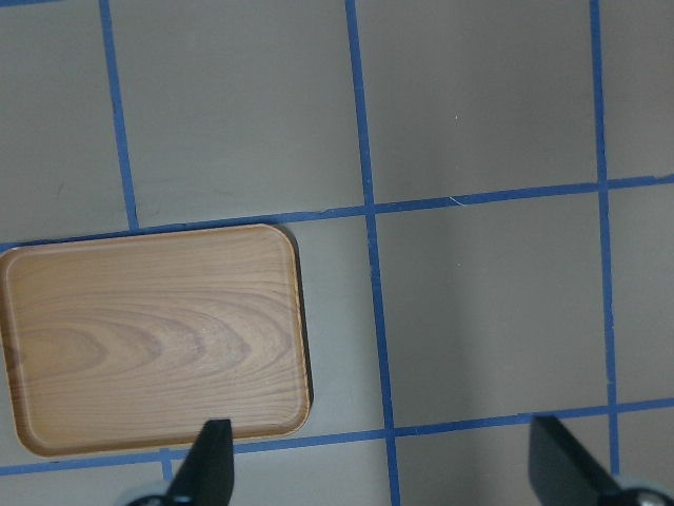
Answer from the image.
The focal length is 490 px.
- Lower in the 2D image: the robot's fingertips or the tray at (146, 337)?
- The robot's fingertips
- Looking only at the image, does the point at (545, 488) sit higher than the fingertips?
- No
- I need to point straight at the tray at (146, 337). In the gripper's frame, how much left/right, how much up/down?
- Left by 21.8 cm and down by 6.9 cm
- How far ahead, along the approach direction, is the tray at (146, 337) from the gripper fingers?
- Around 34.6 cm
